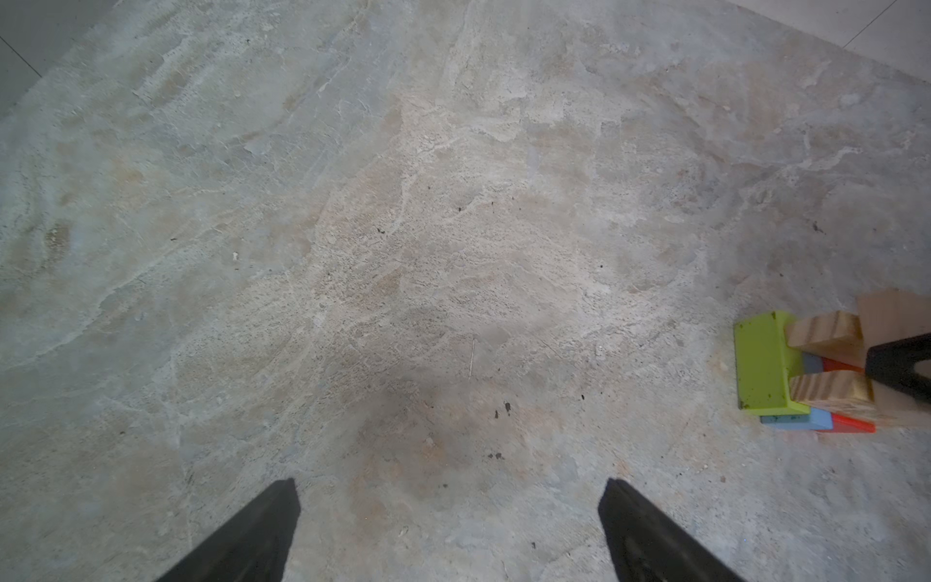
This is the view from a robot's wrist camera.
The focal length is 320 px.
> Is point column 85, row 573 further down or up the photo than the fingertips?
down
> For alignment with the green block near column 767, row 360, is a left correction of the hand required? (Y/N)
N
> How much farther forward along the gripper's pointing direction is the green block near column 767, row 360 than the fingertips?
roughly 11.0 centimeters
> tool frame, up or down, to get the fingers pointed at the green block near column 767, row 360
down
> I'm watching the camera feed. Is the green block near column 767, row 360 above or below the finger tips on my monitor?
above
